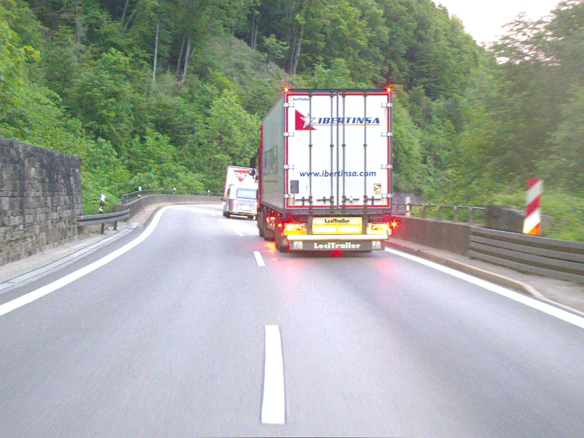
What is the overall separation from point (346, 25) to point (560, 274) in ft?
31.2

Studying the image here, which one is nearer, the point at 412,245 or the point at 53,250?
the point at 53,250

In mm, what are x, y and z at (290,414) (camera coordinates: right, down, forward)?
(-12, 1378, 8875)

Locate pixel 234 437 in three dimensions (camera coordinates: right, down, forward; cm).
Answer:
(-37, 139, 801)

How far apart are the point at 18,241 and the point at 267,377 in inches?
612

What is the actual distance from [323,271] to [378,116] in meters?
5.04

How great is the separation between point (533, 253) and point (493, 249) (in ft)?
11.4

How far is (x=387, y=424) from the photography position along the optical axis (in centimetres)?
849

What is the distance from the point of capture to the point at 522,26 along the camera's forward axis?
144 ft

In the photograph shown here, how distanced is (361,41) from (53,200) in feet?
27.4

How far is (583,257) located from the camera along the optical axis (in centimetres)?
1980

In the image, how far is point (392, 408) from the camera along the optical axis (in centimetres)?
921

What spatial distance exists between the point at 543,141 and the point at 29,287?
28800mm

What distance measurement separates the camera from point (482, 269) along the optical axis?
2358 cm

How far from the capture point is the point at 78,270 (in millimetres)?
24755

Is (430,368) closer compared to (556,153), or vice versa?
(430,368)

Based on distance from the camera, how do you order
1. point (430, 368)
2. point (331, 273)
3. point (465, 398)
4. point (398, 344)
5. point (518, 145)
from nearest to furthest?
point (465, 398), point (430, 368), point (398, 344), point (331, 273), point (518, 145)

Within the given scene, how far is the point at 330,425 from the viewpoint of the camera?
8.42 m

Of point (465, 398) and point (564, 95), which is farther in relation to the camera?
point (564, 95)

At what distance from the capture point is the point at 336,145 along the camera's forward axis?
92.6 ft

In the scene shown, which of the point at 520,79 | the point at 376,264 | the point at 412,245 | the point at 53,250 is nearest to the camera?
the point at 376,264

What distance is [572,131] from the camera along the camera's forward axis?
38.0m

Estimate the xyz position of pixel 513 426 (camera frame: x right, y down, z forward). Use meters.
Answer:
(1.49, 1.38, 8.39)
